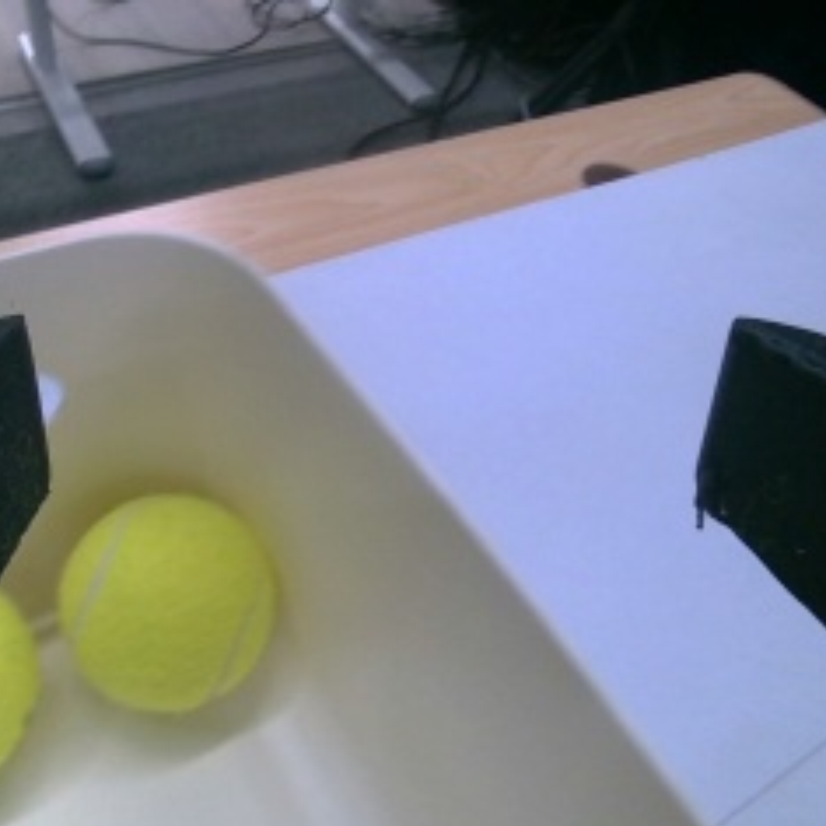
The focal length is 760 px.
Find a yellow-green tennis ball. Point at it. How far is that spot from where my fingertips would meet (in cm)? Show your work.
Where the fingertips would meet: pixel (358, 387), depth ≈ 10.8 cm
Yellow-green tennis ball: pixel (169, 596), depth ≈ 21.8 cm
Forward = object depth - fingertip depth = 21.8 - 10.8 = 11.0 cm
Right of the fingertips ≈ -4.9 cm
Down from the fingertips ≈ 5.5 cm
Straight-line distance = sqrt(forward^2 + right^2 + down^2) = sqrt(11.0^2 + (-4.9)^2 + 5.5^2) = 13.2 cm
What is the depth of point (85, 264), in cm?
18.5
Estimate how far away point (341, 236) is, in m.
0.46
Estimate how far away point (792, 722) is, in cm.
28.0
